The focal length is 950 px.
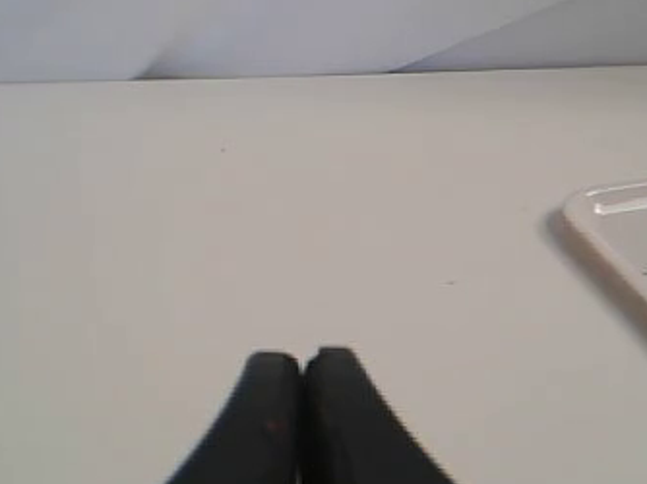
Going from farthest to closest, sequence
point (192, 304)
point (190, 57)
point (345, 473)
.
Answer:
point (190, 57) > point (192, 304) > point (345, 473)

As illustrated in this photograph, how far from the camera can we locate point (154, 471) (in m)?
0.368

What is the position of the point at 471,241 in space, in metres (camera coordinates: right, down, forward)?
(0.078, -0.001, 0.505)

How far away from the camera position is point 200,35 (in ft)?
2.195

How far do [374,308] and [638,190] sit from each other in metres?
0.183

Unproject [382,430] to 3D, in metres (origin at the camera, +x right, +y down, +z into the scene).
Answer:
(0.006, 0.019, 0.100)

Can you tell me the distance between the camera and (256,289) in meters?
0.468

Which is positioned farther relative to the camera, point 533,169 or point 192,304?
point 533,169

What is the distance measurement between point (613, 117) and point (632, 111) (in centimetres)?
1.6

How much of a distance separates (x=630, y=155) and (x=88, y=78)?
0.376 m

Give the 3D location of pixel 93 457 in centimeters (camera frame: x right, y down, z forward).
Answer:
(-9.0, 8.4, 37.4)

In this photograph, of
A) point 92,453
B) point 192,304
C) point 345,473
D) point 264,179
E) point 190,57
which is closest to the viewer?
point 345,473

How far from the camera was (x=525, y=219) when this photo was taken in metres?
0.524

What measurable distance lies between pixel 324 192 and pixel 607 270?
16.2cm

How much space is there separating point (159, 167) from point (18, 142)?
101mm

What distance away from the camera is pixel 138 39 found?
667 mm

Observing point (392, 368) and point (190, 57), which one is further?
point (190, 57)

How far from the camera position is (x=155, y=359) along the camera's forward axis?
1.393 ft

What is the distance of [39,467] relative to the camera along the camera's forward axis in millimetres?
370

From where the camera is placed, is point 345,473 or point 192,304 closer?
point 345,473

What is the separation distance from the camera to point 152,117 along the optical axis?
2.098 ft

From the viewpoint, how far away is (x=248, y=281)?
475mm

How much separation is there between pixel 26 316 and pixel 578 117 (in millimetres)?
380
